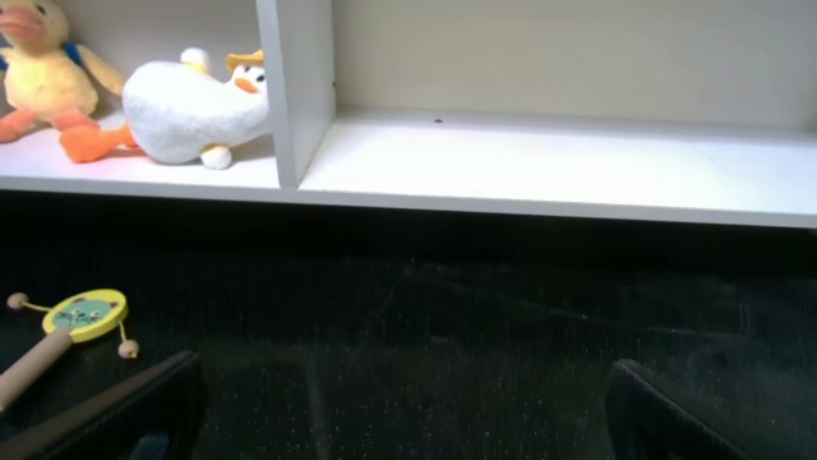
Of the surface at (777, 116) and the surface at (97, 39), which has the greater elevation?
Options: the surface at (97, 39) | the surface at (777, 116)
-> the surface at (97, 39)
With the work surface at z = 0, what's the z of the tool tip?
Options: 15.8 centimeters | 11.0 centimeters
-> 15.8 centimeters
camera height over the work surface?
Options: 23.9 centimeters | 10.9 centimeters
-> 23.9 centimeters
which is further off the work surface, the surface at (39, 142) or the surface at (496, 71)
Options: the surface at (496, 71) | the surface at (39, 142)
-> the surface at (496, 71)
